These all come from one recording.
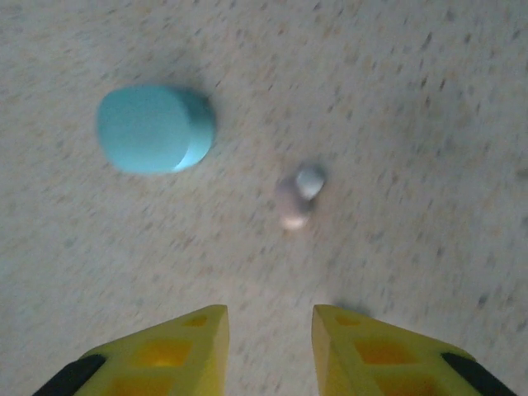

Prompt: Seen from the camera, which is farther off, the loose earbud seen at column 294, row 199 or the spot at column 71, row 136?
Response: I think the spot at column 71, row 136.

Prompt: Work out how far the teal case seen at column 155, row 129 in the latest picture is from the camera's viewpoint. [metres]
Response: It's roughly 0.145 metres from the lens.

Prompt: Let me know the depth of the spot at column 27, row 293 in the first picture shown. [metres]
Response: Roughly 0.275 metres from the viewpoint.

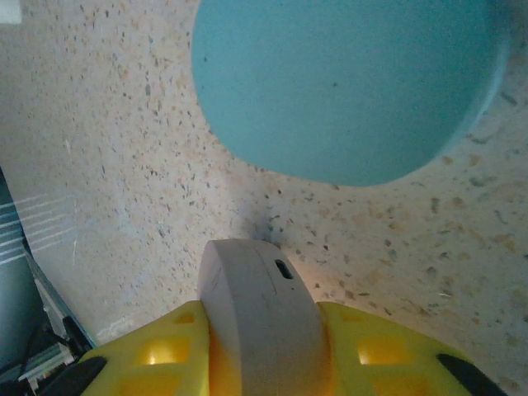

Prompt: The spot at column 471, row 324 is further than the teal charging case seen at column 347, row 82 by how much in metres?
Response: 0.025 metres.

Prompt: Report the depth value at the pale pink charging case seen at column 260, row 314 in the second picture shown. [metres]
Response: It's about 0.074 metres away.

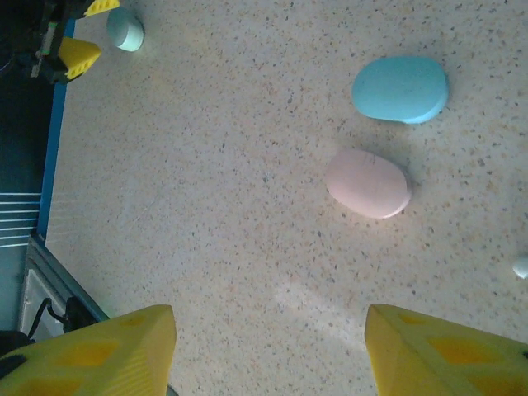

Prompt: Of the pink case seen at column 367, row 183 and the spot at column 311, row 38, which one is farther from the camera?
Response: That's the spot at column 311, row 38.

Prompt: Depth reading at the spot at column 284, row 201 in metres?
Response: I'd estimate 0.288 metres.

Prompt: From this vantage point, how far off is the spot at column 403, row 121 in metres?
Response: Estimated at 0.213 metres.

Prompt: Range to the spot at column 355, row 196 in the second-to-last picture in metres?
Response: 0.084 metres or so.

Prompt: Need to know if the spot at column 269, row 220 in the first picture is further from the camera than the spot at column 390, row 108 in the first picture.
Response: yes

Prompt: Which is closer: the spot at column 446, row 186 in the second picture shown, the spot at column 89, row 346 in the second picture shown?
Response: That's the spot at column 446, row 186 in the second picture shown.

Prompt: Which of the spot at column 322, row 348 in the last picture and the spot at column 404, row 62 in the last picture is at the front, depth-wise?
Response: The spot at column 404, row 62 in the last picture is in front.

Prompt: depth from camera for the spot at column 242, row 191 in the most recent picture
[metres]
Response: It's roughly 0.317 metres from the lens.

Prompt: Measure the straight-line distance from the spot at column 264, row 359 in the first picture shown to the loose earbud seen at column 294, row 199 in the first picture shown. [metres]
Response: Somewhere around 0.098 metres.

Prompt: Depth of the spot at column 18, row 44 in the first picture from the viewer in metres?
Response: 0.207 metres.

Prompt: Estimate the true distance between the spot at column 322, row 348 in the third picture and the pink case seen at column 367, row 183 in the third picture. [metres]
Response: That's roughly 0.145 metres.

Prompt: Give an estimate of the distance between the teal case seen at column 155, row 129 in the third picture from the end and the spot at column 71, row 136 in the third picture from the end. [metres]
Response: Roughly 0.098 metres.

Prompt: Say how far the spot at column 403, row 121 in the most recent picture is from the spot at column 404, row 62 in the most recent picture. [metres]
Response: Approximately 0.037 metres.

